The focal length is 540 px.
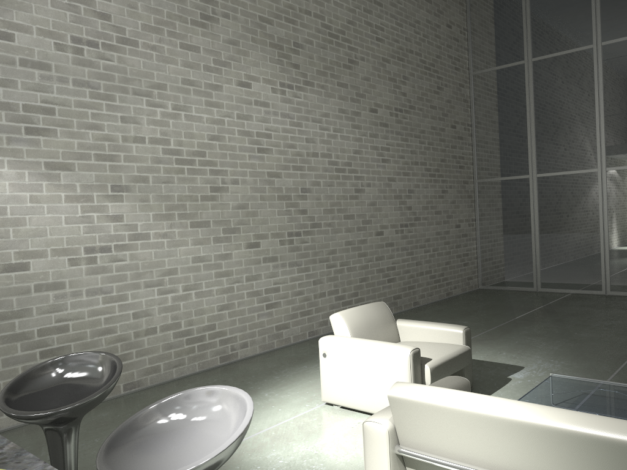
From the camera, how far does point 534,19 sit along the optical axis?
923cm

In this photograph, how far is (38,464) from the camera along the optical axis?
1107 millimetres

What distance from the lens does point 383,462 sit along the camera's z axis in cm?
240

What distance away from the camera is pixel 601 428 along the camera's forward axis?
1832 millimetres

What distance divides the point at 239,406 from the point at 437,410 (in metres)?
0.95

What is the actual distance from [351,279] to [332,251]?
533 millimetres

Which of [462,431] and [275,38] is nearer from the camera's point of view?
[462,431]

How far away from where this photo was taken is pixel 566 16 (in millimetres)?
8889

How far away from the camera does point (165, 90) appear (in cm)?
514

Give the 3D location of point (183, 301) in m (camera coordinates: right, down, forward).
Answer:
(-1.25, 0.64, 5.25)

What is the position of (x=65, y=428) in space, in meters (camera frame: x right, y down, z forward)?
(-0.94, 0.74, 2.07)

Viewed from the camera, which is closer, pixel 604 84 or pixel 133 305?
pixel 133 305

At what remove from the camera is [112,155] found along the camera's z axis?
4729 millimetres

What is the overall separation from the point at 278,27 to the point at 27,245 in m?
3.74

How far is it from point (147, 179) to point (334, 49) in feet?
11.0

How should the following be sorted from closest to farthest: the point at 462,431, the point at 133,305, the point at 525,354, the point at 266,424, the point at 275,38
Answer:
the point at 462,431 < the point at 266,424 < the point at 133,305 < the point at 525,354 < the point at 275,38

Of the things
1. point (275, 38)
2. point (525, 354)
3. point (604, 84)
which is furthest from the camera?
point (604, 84)

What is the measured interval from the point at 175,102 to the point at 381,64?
3.73 metres

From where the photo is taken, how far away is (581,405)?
3.24 m

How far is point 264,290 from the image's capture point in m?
6.06

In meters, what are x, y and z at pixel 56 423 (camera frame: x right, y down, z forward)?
(-0.95, 0.69, 2.00)

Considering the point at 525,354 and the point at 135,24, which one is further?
the point at 525,354

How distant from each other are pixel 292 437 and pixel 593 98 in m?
7.71
